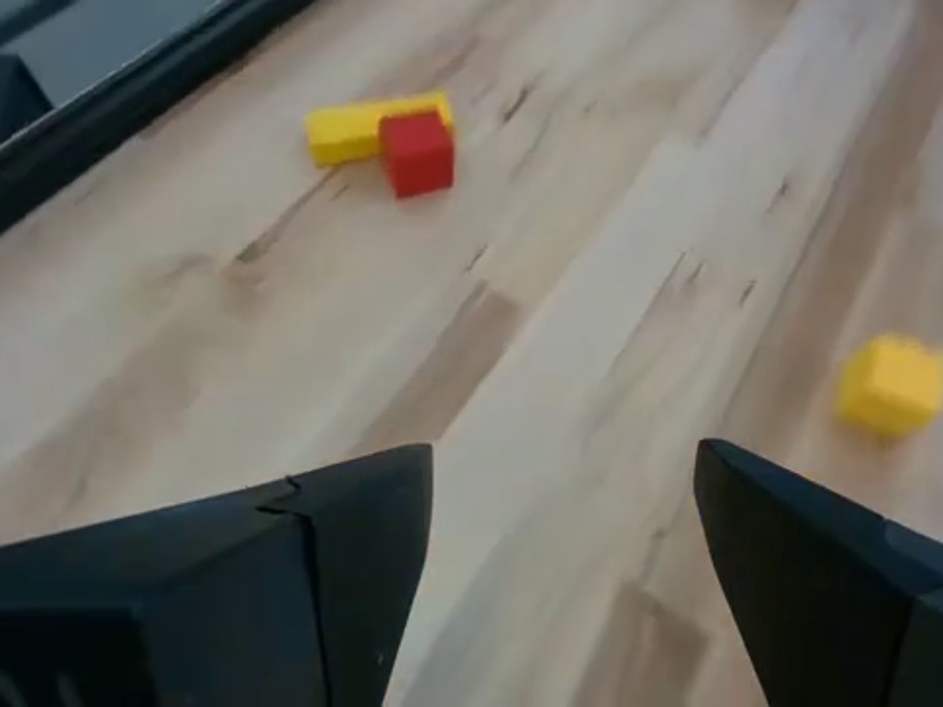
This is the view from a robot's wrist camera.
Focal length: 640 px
Would it be false to say the yellow block at x=344, y=140 is to the left of the yellow cube at x=894, y=383 from the camera's view?
no
Seen from the camera, to align the gripper with the red cube at x=417, y=144, should I move the red cube at x=417, y=144 left or right?
right
For 'the gripper does not have the yellow block at x=344, y=140 on its ___ side' to be accurate in the camera view, which word goes in the blank, right or left?
right
To push the yellow cube at x=894, y=383 closer to the red cube at x=417, y=144, which way in the camera image should the gripper shove it, left or right?
left
